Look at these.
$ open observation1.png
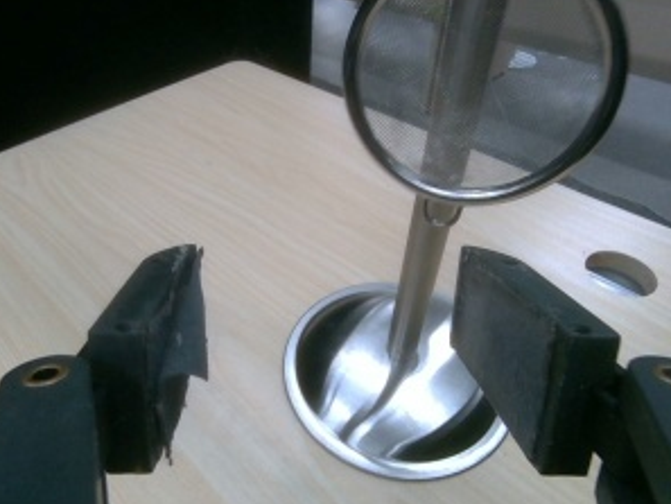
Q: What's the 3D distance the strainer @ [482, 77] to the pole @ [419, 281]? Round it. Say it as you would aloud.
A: eleven centimetres
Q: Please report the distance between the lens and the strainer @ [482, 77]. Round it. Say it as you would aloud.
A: eighteen centimetres
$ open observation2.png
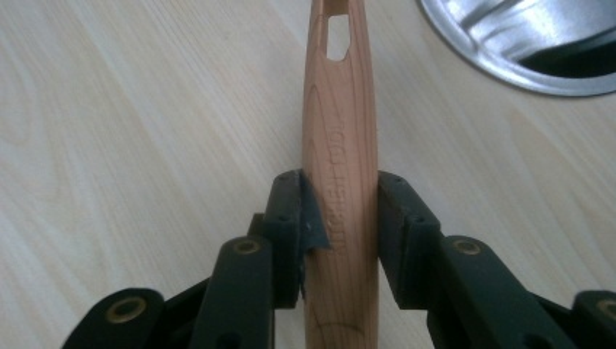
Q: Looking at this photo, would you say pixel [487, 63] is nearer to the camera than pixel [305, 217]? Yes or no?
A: no
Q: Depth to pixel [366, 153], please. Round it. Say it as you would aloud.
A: nine centimetres
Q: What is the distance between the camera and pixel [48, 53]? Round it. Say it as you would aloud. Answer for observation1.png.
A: sixty-eight centimetres
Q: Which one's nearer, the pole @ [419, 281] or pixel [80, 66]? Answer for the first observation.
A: the pole @ [419, 281]
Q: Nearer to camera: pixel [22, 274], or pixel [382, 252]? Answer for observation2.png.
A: pixel [382, 252]
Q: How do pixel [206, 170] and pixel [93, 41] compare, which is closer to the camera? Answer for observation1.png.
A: pixel [206, 170]
